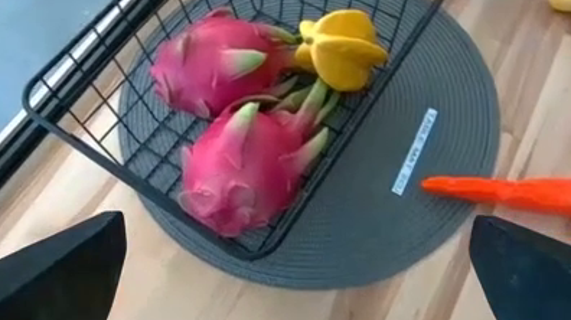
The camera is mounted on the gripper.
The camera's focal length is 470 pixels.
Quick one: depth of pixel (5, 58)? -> 1712 mm
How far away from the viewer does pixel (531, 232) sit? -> 98 mm
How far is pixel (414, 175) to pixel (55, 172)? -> 342 mm
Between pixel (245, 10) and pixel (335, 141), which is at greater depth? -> pixel (245, 10)
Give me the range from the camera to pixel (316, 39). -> 406 mm
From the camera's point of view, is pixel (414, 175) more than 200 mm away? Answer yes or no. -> yes
